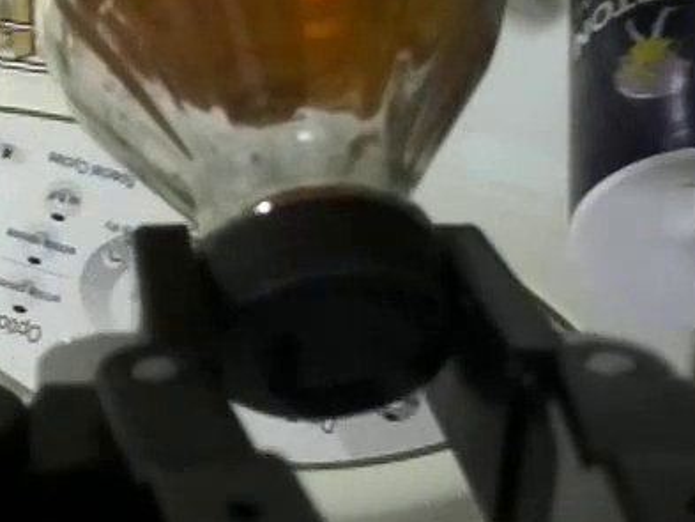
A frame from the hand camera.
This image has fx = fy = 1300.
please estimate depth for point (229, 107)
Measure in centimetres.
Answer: 17.2 cm
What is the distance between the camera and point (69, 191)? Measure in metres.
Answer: 0.555 m
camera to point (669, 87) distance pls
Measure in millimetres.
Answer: 433 mm
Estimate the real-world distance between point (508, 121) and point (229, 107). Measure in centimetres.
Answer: 42.5 cm
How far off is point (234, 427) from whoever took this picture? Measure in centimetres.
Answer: 11.9 cm
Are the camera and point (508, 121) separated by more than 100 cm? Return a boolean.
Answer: false
